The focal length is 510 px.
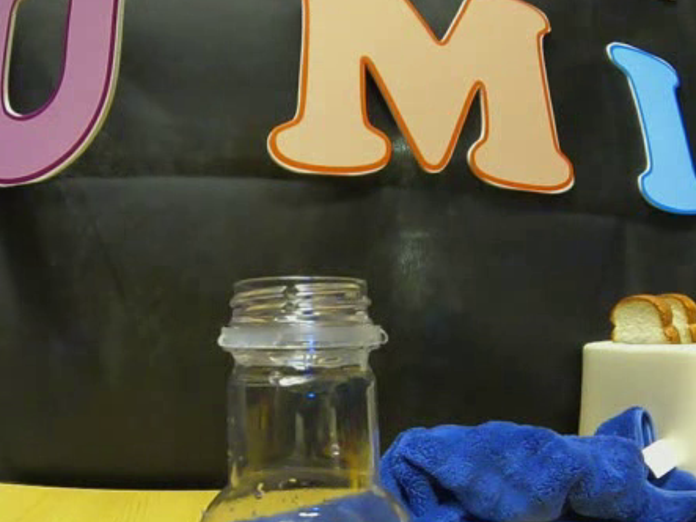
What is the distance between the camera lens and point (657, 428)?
14.39 inches

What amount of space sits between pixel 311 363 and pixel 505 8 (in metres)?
0.61

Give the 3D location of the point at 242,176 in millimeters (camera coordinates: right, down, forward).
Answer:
(-93, -88, 442)

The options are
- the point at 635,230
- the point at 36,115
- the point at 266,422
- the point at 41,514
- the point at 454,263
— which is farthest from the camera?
the point at 635,230

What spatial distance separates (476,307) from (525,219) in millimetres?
124

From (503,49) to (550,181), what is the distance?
0.18 metres

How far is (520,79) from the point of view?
52.3cm

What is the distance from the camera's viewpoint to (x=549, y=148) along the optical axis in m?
0.53

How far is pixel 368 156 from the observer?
1.524 ft

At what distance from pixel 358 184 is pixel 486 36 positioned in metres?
0.27

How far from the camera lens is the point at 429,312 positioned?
18.93 inches

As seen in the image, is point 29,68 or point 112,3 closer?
point 112,3

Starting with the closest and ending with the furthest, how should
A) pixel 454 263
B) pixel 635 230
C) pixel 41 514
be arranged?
pixel 41 514
pixel 454 263
pixel 635 230

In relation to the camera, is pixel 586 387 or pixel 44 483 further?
pixel 586 387

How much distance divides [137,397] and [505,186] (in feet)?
1.42

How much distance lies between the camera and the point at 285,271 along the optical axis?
44.5cm

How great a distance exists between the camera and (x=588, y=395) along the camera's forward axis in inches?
19.47

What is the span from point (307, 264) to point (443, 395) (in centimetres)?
20.1

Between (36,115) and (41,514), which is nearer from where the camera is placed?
(41,514)

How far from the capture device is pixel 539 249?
52.1 cm

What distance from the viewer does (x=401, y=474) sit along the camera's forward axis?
0.30 m

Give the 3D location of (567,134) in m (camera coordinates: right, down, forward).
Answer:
(0.260, -0.180, 0.546)

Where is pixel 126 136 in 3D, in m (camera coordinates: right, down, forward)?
(-0.200, -0.138, 0.423)
